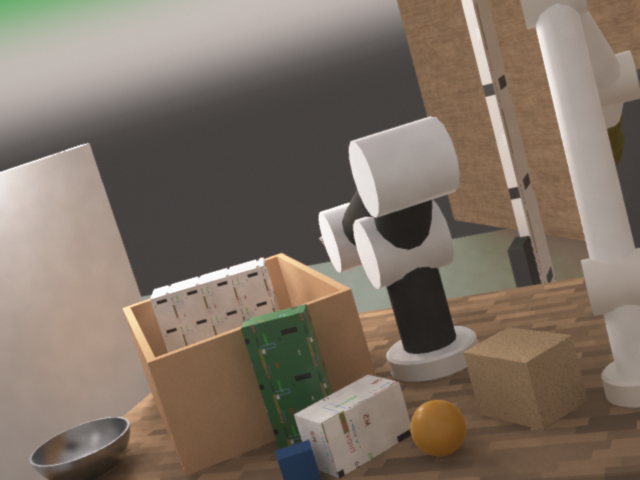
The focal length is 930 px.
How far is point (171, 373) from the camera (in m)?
1.25
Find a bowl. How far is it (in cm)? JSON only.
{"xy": [81, 446], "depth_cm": 144.1}
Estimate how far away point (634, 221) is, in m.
2.50
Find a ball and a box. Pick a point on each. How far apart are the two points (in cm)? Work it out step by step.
Ball: at (438, 428), depth ≈ 108.3 cm
Box: at (355, 424), depth ≈ 114.7 cm
Gap across the image ≈ 9.5 cm
Depth gap = 114.7 - 108.3 = 6.4 cm
Total distance = √(gap across the image² + depth gap²) = √(9.5² + 6.4²) = 11.5 cm
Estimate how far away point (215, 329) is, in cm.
150.6
